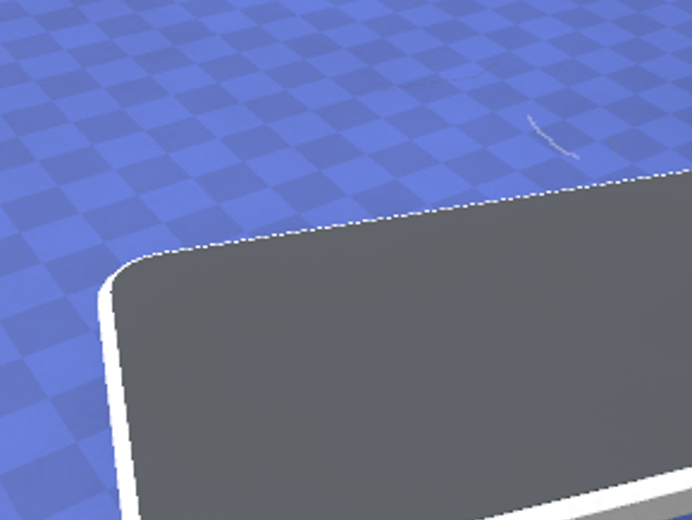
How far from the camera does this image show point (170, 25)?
0.913ft

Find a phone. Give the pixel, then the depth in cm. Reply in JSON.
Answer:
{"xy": [545, 375], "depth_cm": 16.5}

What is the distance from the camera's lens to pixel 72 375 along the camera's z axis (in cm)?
18.1

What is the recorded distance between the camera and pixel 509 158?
0.228 metres

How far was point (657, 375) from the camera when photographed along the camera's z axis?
164mm

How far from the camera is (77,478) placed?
0.164 metres

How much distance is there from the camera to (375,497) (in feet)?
0.486
